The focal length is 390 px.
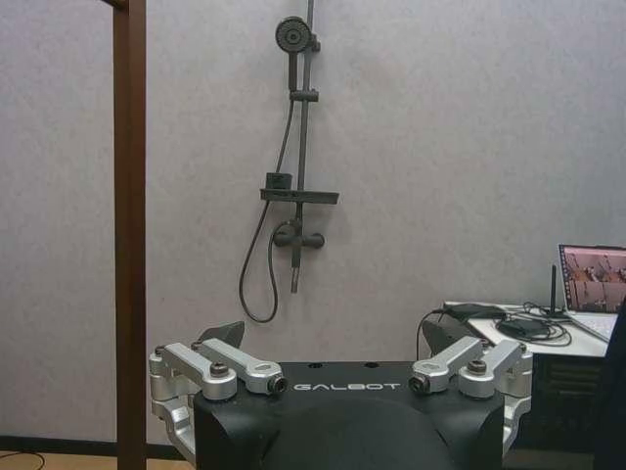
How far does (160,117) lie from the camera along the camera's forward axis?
148.9cm

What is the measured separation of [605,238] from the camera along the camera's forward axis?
59.01 inches

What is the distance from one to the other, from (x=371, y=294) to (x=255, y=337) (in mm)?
498

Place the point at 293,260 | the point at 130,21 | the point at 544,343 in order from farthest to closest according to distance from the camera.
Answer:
the point at 293,260 → the point at 544,343 → the point at 130,21

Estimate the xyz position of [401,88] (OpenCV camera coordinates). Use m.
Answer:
(0.330, -0.581, 1.460)

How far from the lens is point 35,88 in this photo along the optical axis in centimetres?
148.8

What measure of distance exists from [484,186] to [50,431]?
2.06 metres

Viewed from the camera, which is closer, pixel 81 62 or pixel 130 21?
pixel 130 21

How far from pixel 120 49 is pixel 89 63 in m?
1.06

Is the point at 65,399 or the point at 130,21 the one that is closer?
the point at 130,21

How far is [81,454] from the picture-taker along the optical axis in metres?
1.62

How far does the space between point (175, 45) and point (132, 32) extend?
93.3 cm

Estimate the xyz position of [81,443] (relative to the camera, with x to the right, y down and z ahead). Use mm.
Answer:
(-987, 853, 1619)

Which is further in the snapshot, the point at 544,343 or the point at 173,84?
the point at 173,84

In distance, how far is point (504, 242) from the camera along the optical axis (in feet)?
4.95

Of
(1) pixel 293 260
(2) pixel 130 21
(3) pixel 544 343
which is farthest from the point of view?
(1) pixel 293 260

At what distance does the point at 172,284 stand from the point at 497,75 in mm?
1500

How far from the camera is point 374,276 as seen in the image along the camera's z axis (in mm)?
1532

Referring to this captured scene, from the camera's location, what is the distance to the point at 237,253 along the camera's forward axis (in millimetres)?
1532

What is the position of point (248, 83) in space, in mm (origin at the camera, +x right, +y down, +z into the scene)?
(-252, -604, 1469)

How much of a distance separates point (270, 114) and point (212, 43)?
34.4 cm

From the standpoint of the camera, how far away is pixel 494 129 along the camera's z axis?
146.7 cm

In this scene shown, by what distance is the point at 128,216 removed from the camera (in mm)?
681
